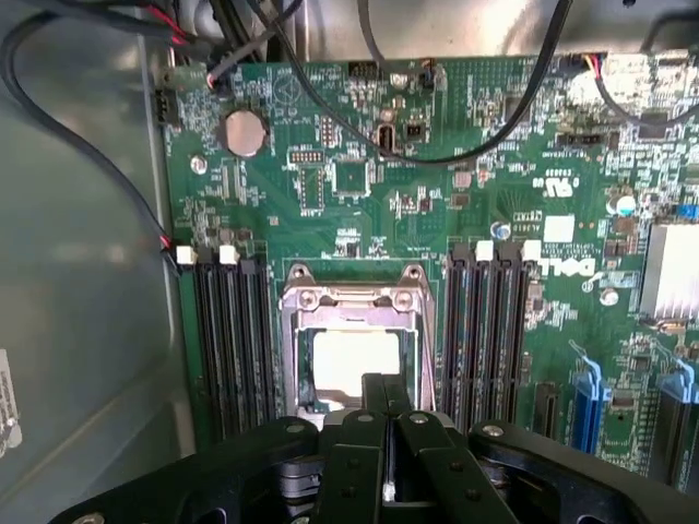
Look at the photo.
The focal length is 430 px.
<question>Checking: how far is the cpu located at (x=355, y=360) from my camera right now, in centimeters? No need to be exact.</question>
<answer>21 centimeters.</answer>
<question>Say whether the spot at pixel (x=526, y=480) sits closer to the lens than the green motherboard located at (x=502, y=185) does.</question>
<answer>Yes.</answer>
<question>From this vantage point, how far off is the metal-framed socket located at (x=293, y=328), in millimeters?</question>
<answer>216 millimeters.</answer>
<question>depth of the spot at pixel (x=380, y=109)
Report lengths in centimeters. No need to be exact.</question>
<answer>19 centimeters.</answer>
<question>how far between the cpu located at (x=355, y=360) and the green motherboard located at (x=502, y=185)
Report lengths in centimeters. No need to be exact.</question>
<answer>11 centimeters.</answer>
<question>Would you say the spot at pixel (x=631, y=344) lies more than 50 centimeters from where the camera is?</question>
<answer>No.</answer>
